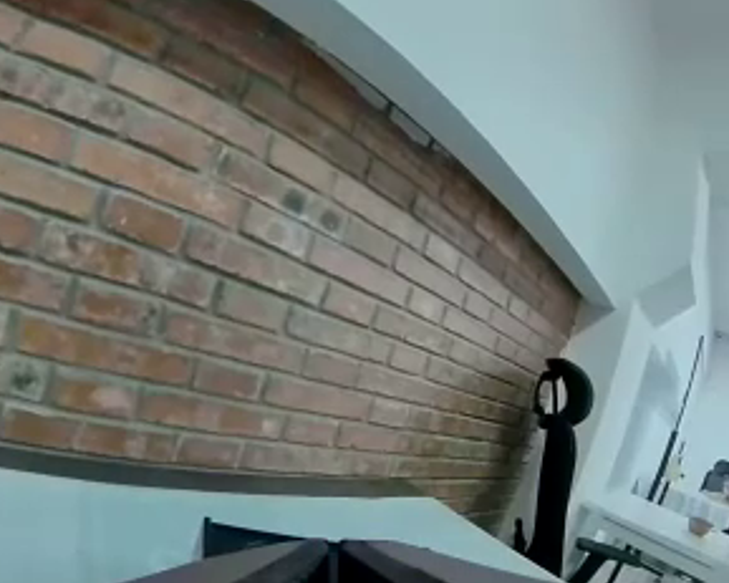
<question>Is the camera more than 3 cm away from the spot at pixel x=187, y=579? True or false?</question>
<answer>True</answer>
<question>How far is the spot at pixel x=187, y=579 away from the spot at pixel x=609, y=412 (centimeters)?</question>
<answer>138.6 cm</answer>
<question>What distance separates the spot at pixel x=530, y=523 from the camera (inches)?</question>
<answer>41.1 in</answer>
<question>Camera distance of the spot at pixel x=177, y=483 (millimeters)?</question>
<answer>431 mm</answer>
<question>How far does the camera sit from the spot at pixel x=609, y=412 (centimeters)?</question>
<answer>111.3 cm</answer>
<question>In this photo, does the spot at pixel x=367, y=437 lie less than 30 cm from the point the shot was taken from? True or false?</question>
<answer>False</answer>
